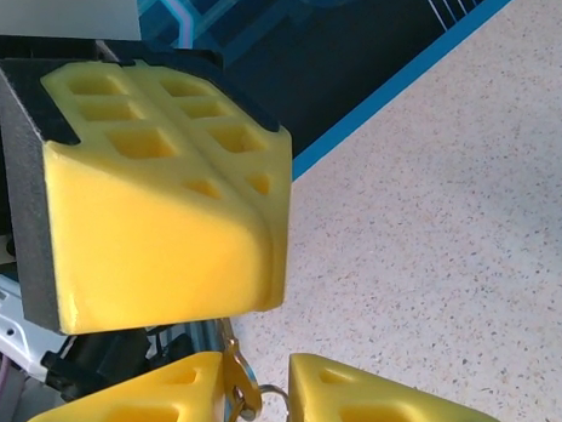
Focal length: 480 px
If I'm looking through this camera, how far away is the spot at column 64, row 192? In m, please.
0.071 m, roughly.
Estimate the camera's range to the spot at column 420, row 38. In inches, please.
Estimated at 28.6 in.
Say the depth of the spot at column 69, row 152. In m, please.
Somewhere near 0.070 m.
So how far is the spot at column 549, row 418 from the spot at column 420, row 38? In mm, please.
About 583 mm, straight-line.
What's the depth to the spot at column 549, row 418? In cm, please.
It's 29.1 cm away.
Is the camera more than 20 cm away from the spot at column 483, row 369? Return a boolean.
True
